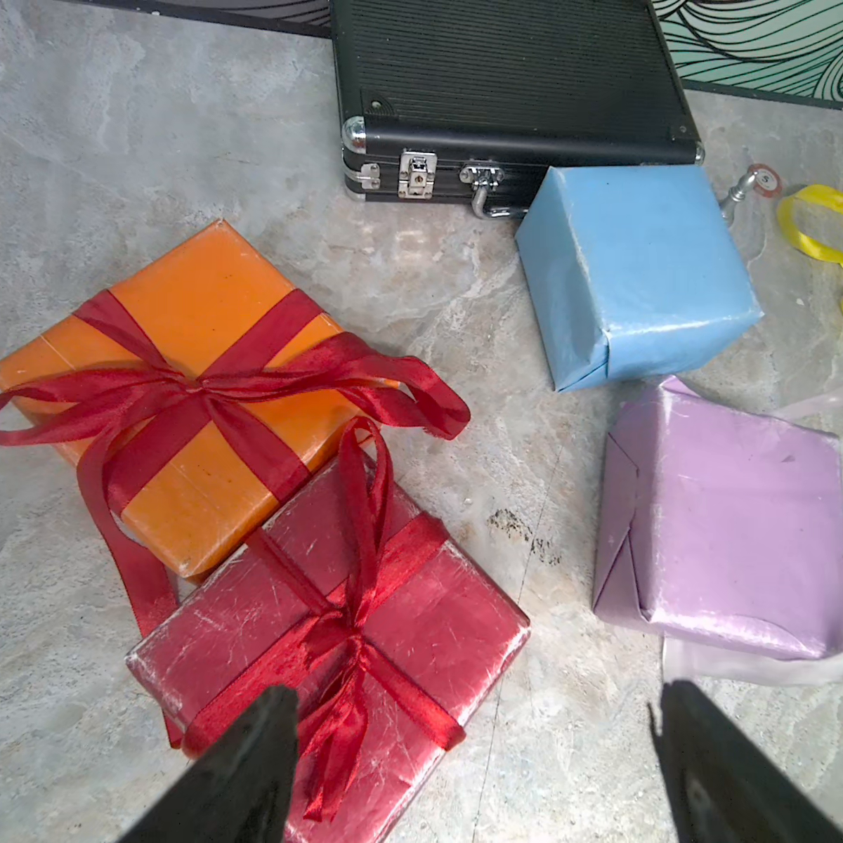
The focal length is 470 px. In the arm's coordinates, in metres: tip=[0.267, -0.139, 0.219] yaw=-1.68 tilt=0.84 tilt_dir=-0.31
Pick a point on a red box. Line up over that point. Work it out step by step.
Red box: at (440, 620)
Going straight down, the gripper lands at: (413, 651)
Gap right in the image ≈ 0.013 m
Gap up in the image ≈ 0.012 m
Image right, in the arm's axes = (cos(yaw), sin(yaw)) = (cos(-1.68), sin(-1.68)) = (-0.109, -0.994)
Image up, in the arm's axes = (-sin(yaw), cos(yaw)) = (0.994, -0.109)
Move = gap right * image right + gap up * image up = 0.013 * (-0.109, -0.994) + 0.012 * (0.994, -0.109) = (0.011, -0.014) m
Target = tip + move = (0.267, -0.139) + (0.011, -0.014) = (0.278, -0.153) m
Length of the move = sqrt(0.011^2 + (-0.014)^2) = 0.018 m
Lined up before moving (within 0.02 m)? 0.018 < 0.02, so yes
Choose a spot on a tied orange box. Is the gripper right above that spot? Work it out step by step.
Tied orange box: at (201, 291)
Going straight down, the gripper lands at: (413, 651)
Gap right in the image ≈ -0.120 m
Gap up in the image ≈ 0.166 m
Image right, in the arm's axes = (cos(yaw), sin(yaw)) = (cos(-1.68), sin(-1.68)) = (-0.109, -0.994)
Image up, in the arm's axes = (-sin(yaw), cos(yaw)) = (0.994, -0.109)
Move = gap right * image right + gap up * image up = -0.120 * (-0.109, -0.994) + 0.166 * (0.994, -0.109) = (0.178, 0.101) m
Target = tip + move = (0.267, -0.139) + (0.178, 0.101) = (0.445, -0.038) m
Length of the move = sqrt(0.178^2 + 0.101^2) = 0.205 m
Lined up (within 0.02 m)? 0.205 >= 0.02, so no
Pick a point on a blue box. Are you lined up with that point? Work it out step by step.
Blue box: at (636, 276)
Going straight down, the gripper lands at: (413, 651)
Gap right in the image ≈ 0.139 m
Gap up in the image ≈ 0.214 m
Image right, in the arm's axes = (cos(yaw), sin(yaw)) = (cos(-1.68), sin(-1.68)) = (-0.109, -0.994)
Image up, in the arm's axes = (-sin(yaw), cos(yaw)) = (0.994, -0.109)
Move = gap right * image right + gap up * image up = 0.139 * (-0.109, -0.994) + 0.214 * (0.994, -0.109) = (0.198, -0.161) m
Target = tip + move = (0.267, -0.139) + (0.198, -0.161) = (0.465, -0.300) m
Length of the move = sqrt(0.198^2 + (-0.161)^2) = 0.255 m
Lined up (within 0.02 m)? 0.255 >= 0.02, so no
